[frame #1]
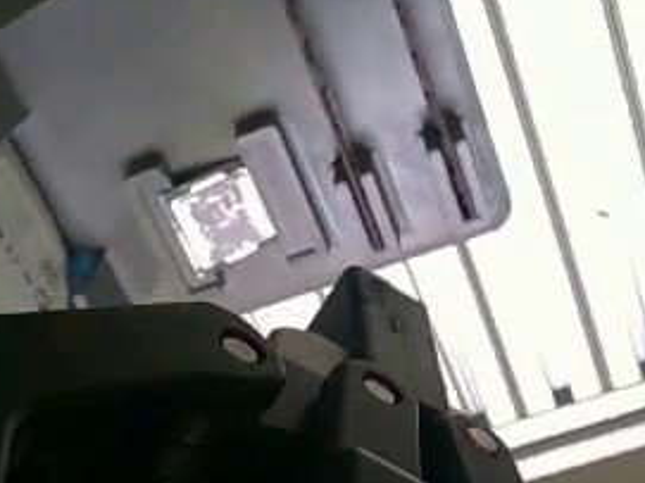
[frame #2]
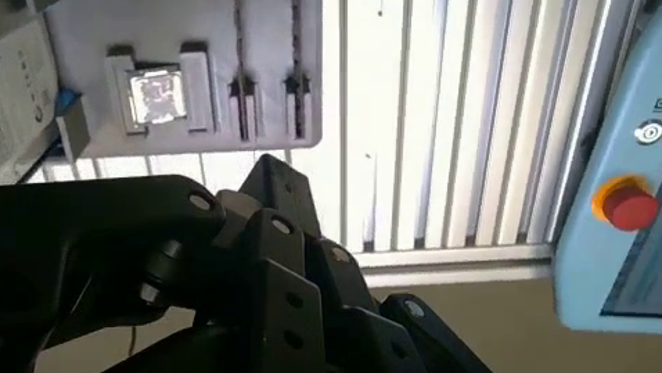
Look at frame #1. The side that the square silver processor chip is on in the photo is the left.
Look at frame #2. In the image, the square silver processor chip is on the left.
